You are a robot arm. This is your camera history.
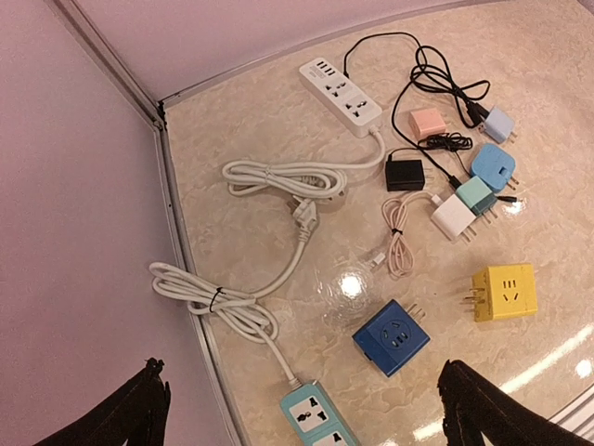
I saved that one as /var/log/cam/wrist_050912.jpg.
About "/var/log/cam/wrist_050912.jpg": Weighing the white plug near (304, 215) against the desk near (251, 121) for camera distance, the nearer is the white plug.
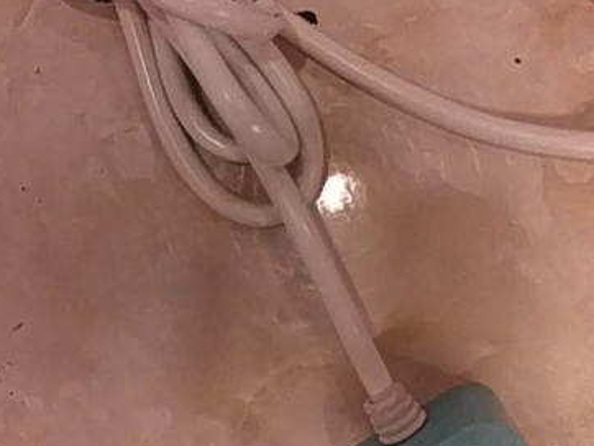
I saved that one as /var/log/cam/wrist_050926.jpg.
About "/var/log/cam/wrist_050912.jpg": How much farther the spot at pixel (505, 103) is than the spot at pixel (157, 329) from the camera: 3.4 in.
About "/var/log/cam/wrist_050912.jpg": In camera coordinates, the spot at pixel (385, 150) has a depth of 17.5 in.
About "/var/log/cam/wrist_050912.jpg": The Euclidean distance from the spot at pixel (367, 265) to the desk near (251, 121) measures 11.5 in.
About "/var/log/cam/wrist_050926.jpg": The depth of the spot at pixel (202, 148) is 6.4 in.
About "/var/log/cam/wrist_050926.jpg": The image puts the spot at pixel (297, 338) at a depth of 6.2 in.
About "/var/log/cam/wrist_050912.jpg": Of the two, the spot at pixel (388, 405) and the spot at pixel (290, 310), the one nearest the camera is the spot at pixel (388, 405).
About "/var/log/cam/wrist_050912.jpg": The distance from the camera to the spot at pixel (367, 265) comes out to 15.6 in.
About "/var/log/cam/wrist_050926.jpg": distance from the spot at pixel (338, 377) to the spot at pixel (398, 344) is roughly 0.7 in
